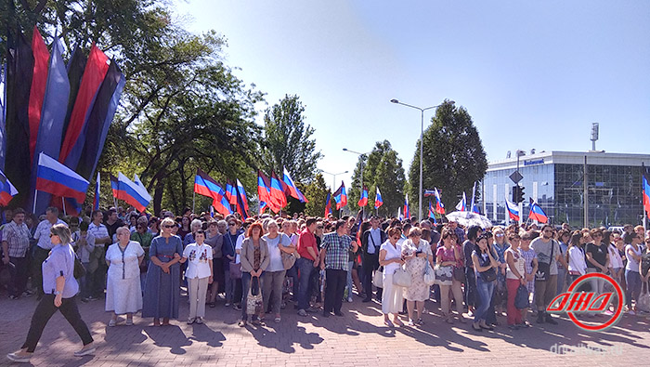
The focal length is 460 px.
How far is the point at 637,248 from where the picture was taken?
984 cm

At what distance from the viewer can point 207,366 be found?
583 cm

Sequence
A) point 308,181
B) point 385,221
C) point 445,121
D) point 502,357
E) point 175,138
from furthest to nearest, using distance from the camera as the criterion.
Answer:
point 308,181 > point 445,121 > point 175,138 > point 385,221 > point 502,357

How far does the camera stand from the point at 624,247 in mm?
10891

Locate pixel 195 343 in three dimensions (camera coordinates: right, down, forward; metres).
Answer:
(-1.95, 2.41, 6.89)

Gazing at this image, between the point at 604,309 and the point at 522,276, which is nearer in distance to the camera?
the point at 522,276

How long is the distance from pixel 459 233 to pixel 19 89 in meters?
14.0

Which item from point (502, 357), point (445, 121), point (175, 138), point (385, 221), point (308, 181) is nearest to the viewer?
point (502, 357)

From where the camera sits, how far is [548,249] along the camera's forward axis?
343 inches

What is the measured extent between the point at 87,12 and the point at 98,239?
43.4 ft

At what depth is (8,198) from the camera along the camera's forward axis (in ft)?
29.8

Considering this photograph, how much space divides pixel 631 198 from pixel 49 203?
73558 mm

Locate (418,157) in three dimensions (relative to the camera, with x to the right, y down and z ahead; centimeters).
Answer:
(758, -211, 3712)

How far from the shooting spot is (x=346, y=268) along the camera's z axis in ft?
29.6

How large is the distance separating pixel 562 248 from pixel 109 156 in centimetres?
2129

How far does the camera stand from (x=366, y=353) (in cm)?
659

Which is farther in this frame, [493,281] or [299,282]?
[299,282]

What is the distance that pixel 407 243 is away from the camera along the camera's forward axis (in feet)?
27.8

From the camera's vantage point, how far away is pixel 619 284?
396 inches

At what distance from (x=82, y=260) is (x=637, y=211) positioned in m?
74.9

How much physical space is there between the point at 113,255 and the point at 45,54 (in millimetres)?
9804

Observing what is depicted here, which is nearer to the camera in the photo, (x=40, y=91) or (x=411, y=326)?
(x=411, y=326)

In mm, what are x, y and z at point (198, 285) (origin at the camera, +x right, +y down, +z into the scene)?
(-2235, 1801, 8055)
